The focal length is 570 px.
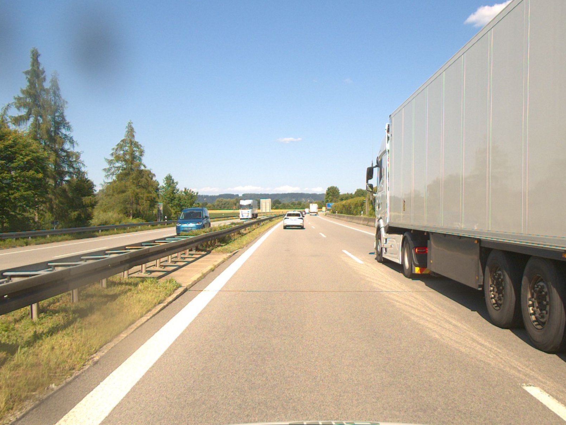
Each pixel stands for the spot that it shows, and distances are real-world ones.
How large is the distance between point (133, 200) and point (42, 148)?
98.2ft

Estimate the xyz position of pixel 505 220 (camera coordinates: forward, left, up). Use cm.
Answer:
(722, -285, -10)

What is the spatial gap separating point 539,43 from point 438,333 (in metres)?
3.47

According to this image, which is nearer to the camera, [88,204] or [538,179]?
[538,179]

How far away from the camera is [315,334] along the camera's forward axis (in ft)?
23.1

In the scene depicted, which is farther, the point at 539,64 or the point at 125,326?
the point at 125,326

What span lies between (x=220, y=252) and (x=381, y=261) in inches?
214

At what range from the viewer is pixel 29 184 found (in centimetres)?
3580

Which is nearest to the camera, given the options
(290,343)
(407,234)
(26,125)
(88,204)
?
(290,343)

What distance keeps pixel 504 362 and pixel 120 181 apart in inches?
2626

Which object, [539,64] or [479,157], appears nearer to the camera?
[539,64]

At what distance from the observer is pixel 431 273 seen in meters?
11.8

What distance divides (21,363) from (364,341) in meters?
3.59

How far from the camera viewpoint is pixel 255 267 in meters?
15.1

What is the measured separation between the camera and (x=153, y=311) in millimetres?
8312

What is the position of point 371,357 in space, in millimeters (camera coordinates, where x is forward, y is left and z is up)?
(5947, -925, -1441)

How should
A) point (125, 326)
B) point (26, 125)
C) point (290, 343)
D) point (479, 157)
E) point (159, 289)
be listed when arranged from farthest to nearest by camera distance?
point (26, 125) → point (159, 289) → point (479, 157) → point (125, 326) → point (290, 343)

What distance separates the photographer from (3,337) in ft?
21.2

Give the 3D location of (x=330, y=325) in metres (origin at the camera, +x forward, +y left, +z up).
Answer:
(7.62, -0.64, -1.43)

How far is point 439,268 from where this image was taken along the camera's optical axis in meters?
11.7

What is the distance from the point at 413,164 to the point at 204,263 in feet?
20.1

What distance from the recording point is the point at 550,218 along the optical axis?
235 inches

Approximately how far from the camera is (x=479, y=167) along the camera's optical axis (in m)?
8.20
